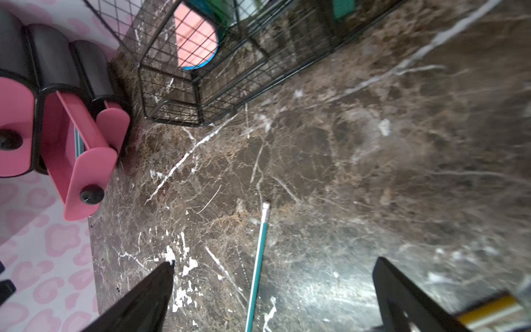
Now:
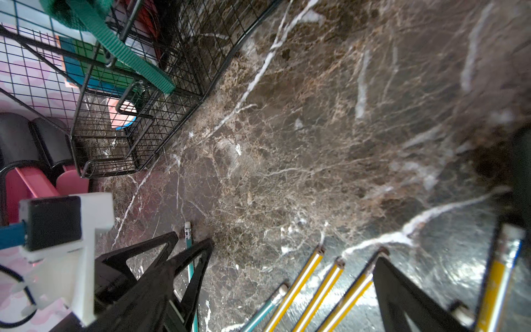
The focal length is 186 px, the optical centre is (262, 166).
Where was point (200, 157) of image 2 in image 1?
[307, 126]
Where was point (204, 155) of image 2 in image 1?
[314, 125]
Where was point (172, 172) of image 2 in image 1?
[253, 137]
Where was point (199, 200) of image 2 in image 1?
[291, 180]
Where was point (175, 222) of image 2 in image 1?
[245, 197]
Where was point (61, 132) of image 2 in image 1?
[104, 62]
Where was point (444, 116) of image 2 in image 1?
out of view
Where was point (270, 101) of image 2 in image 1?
[479, 65]
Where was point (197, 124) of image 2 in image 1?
[314, 81]
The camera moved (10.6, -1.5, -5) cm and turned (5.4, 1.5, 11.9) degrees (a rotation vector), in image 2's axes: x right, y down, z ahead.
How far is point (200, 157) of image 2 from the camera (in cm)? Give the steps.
In image 1: (307, 126)
Lens distortion: small
Corrected for the turn = (307, 126) rotated by (-5.4, -1.5, -11.9) degrees = (294, 136)
Shift in x = 294 − 200 = 94 px
Pixels from centre = 294 − 262 = 32 px
Depth = (focal length × move right − pixels from centre × move ahead) / shift = (186 × 10.6 − 32 × (-5)) / 94 = (1971.6 − (-160)) / 94 = 2131.6 / 94 = 22.7 cm
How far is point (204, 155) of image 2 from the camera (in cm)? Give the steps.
In image 1: (314, 125)
Lens distortion: small
Corrected for the turn = (314, 125) rotated by (-5.4, -1.5, -11.9) degrees = (300, 134)
Shift in x = 300 − 204 = 96 px
Pixels from centre = 300 − 262 = 38 px
Depth = (focal length × move right − pixels from centre × move ahead) / shift = (186 × 10.6 − 38 × (-5)) / 96 = (1971.6 − (-190)) / 96 = 2161.6 / 96 = 22.5 cm
